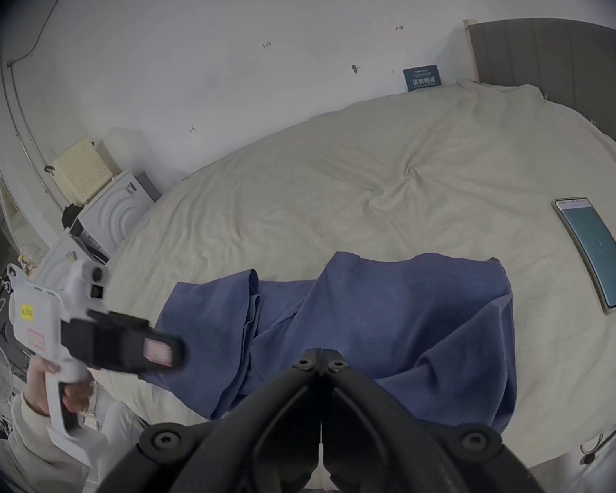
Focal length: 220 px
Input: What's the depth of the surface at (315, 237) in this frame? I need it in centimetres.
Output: It's about 30.8 centimetres away.
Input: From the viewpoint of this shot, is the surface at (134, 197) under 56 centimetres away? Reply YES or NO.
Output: NO
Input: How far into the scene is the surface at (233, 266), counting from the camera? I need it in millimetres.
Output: 343 millimetres.
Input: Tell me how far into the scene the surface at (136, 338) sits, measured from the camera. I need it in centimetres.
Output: Somewhere near 14.3 centimetres.
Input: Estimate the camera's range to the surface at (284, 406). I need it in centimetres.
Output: Estimated at 6.0 centimetres.
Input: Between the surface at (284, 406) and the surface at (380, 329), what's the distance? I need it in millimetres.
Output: I get 105 millimetres.
